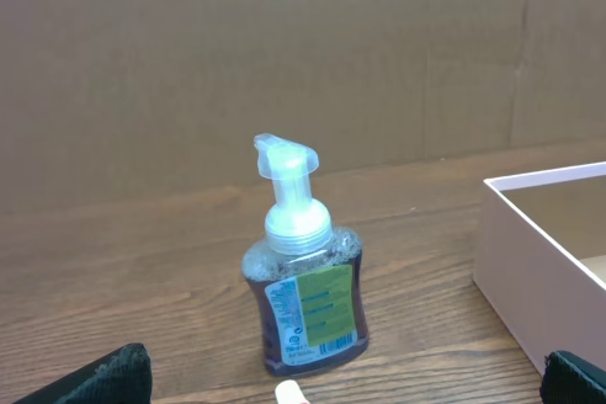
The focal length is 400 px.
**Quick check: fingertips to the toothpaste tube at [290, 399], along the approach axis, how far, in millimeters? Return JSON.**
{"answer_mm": 112}

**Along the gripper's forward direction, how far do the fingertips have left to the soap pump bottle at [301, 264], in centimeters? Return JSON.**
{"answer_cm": 14.5}

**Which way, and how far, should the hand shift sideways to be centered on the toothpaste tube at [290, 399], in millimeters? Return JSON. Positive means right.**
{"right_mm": -39}

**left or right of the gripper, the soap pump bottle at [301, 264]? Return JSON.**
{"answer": "left"}

